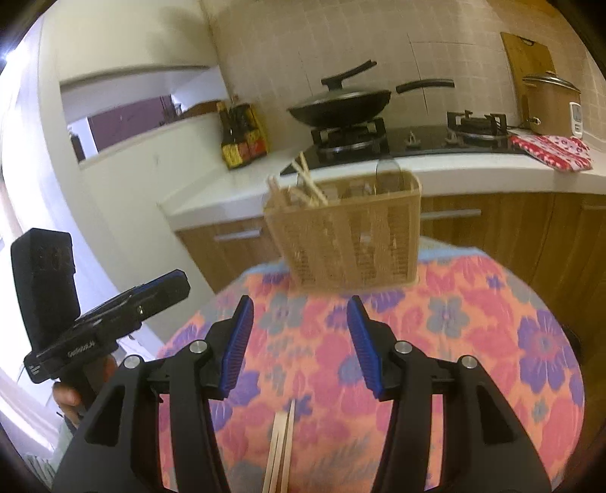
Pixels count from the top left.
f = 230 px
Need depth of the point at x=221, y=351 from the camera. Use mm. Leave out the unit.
77

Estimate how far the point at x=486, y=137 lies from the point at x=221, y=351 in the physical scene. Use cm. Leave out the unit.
70.2

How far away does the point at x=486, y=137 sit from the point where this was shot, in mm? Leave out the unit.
420

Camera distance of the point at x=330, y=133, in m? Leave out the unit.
0.654

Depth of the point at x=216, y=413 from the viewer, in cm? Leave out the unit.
21.5

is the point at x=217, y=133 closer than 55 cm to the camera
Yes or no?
no

